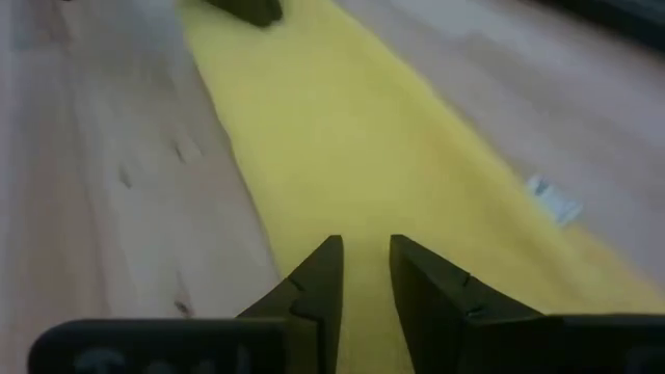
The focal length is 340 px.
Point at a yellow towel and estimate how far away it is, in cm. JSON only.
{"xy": [368, 166], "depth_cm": 15.3}
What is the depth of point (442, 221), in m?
0.134
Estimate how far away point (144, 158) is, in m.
0.164
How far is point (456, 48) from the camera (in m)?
0.221
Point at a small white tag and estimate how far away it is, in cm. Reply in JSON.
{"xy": [564, 208], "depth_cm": 14.2}
